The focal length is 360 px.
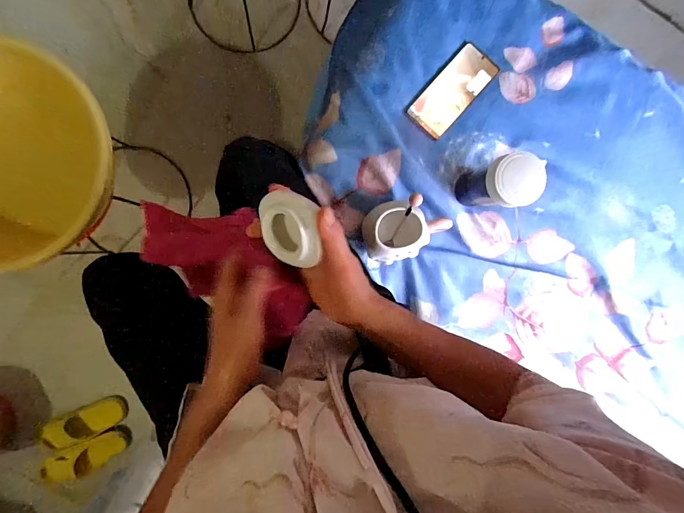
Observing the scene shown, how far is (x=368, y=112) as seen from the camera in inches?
22.94

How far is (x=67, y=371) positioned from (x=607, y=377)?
4.870 ft

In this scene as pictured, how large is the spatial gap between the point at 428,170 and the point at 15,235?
31.69 inches

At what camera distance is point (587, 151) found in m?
0.626

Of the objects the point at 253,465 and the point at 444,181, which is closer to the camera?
the point at 253,465

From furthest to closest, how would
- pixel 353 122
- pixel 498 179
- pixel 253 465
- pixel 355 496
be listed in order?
pixel 353 122, pixel 498 179, pixel 253 465, pixel 355 496

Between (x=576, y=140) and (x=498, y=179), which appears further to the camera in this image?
(x=576, y=140)

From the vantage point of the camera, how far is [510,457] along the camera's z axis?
21.6cm

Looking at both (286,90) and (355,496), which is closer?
(355,496)

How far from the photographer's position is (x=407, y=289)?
0.613m

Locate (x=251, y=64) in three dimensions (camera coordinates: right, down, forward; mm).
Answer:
(-287, -609, 1131)

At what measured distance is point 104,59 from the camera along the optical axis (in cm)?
104.8

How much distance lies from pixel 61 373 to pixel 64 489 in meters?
0.345

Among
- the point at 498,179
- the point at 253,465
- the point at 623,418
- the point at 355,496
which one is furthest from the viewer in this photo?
the point at 623,418

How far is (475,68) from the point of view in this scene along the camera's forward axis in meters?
0.604

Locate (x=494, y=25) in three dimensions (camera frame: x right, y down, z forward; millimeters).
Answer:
(250, -381, 601)

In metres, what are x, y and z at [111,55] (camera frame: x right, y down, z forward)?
(-0.685, -0.600, 1.044)

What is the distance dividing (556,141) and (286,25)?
0.888m

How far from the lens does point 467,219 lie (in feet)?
2.028

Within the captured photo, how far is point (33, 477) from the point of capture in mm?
1015

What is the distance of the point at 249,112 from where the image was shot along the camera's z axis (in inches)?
46.57

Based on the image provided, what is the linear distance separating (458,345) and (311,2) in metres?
1.137

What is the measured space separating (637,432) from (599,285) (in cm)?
27.4
